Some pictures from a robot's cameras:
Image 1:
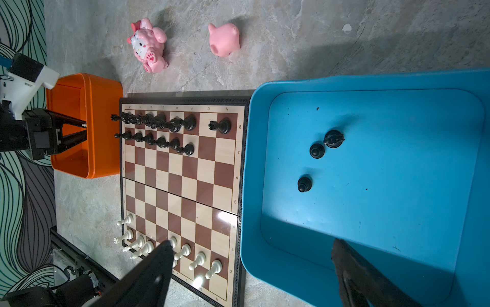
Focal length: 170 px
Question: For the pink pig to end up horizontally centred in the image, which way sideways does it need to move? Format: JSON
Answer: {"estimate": "right"}

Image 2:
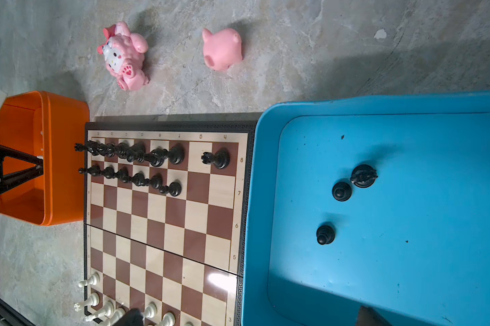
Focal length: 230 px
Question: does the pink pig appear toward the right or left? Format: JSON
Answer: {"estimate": "left"}

